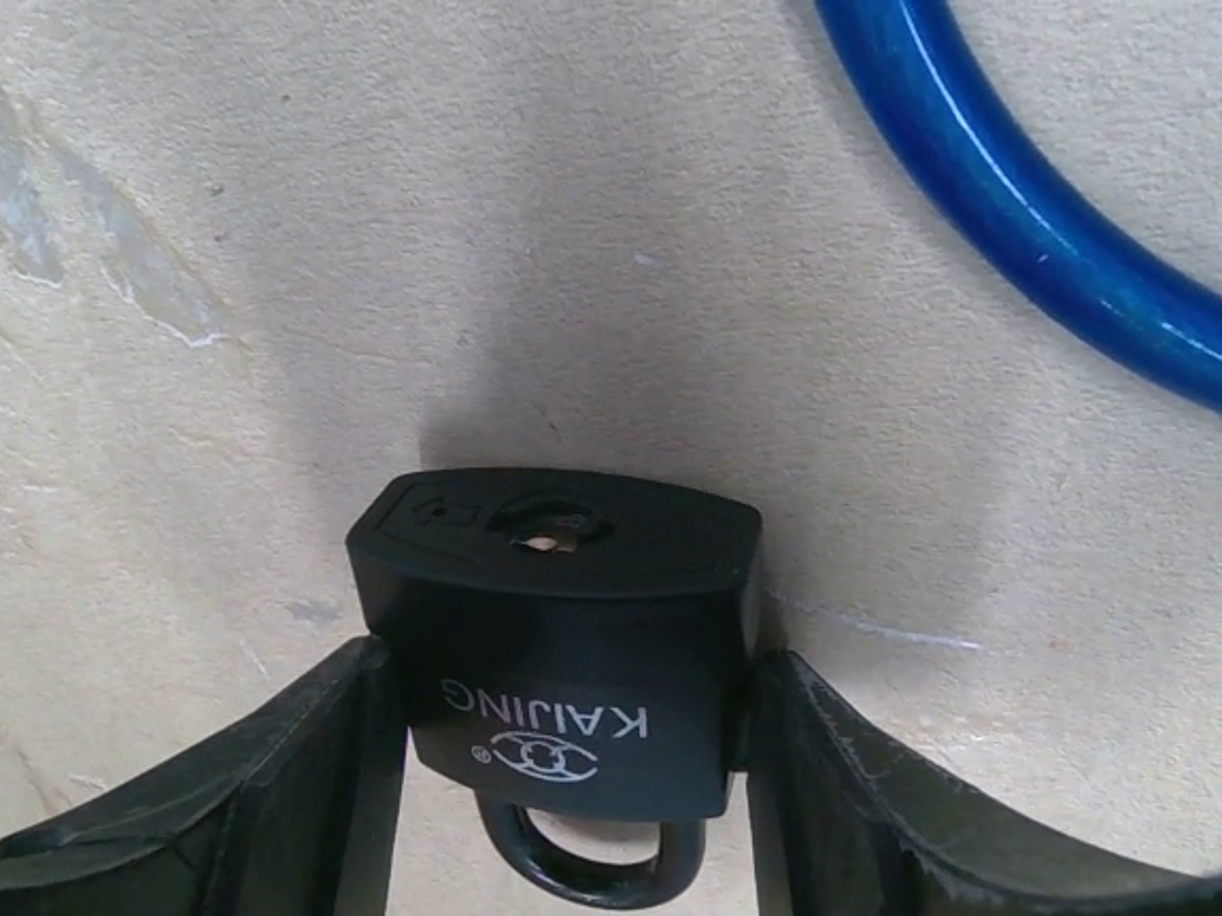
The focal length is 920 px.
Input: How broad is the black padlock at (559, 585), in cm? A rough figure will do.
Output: ~5 cm.
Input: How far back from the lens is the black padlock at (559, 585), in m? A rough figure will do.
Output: ~0.12 m.
